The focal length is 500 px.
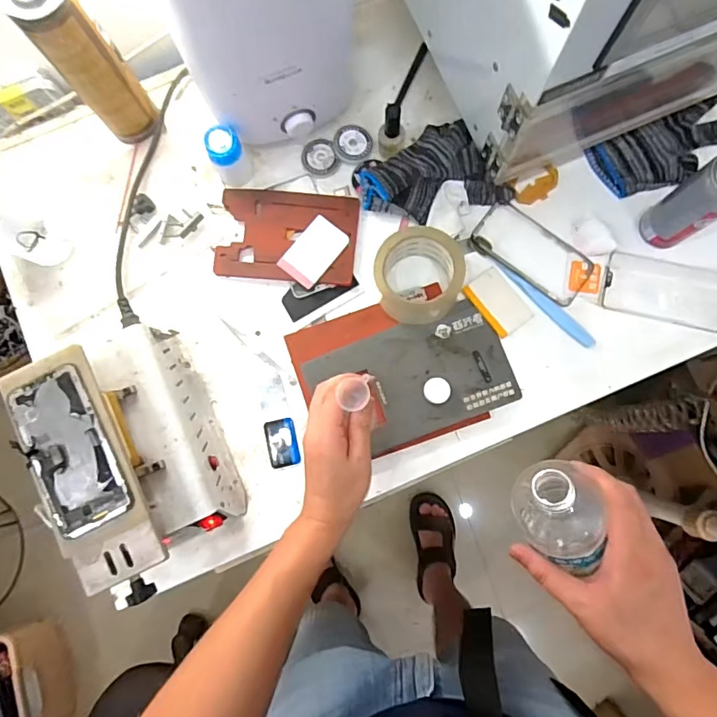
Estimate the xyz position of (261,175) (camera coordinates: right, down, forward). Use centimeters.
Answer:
(-11.9, -22.5, 61.2)

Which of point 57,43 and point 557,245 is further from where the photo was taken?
point 557,245

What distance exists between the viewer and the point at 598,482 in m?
0.367

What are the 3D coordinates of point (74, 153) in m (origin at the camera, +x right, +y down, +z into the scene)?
(-0.350, -0.253, 0.614)

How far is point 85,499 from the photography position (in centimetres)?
42.1

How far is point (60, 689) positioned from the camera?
3.788 ft

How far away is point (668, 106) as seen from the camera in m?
0.587

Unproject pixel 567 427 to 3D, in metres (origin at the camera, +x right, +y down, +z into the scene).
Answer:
(0.533, 0.176, 1.267)

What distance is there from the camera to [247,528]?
56.5cm

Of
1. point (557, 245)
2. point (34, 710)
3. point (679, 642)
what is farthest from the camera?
point (34, 710)

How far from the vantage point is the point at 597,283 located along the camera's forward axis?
0.583 m

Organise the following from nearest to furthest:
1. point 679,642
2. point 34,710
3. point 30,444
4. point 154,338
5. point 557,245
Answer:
point 679,642, point 30,444, point 154,338, point 557,245, point 34,710

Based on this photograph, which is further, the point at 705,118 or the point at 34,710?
the point at 34,710

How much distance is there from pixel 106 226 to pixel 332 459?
1.318 ft

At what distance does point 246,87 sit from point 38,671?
1281 millimetres

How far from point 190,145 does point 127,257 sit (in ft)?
0.526

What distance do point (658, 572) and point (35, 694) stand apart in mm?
1316

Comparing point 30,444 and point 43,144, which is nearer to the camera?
point 30,444

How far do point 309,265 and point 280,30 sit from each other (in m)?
0.232

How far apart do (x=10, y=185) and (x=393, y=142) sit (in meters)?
0.463

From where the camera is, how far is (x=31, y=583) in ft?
4.240

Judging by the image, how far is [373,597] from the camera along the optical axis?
123.0 cm

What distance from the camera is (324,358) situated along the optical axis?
22.49 inches
